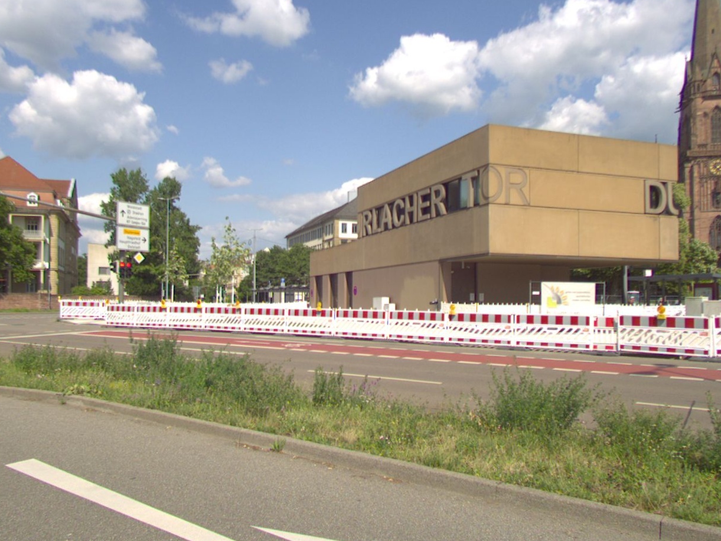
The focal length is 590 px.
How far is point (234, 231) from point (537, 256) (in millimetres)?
17374

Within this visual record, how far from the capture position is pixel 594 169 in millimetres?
23826

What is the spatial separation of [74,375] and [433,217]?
1910cm

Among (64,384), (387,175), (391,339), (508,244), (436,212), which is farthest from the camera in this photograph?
(387,175)

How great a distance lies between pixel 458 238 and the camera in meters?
23.8

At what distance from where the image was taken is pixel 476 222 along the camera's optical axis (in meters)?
22.6

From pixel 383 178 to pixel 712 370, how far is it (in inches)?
791

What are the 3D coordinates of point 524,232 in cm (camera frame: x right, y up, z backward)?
(604, 136, -2246)

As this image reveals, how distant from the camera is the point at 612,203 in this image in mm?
24100

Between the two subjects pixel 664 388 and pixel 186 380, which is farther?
pixel 664 388

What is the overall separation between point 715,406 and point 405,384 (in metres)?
4.53

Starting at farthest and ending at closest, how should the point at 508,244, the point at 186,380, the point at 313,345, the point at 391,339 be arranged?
the point at 508,244
the point at 391,339
the point at 313,345
the point at 186,380

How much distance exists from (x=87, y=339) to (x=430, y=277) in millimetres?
14060

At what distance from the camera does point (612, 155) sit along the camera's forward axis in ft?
79.6

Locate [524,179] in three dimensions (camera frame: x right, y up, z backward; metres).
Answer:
(6.07, 3.28, -22.62)

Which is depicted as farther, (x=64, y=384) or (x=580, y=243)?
(x=580, y=243)

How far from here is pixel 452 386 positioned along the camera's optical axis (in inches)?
401

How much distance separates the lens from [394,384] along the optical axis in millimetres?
10402

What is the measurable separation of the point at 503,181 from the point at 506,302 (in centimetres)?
617

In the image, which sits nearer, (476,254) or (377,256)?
(476,254)

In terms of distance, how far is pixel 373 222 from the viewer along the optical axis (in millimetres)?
31672

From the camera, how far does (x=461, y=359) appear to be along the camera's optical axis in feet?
46.5

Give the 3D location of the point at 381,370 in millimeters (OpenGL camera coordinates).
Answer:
(435, -2002, -12205)
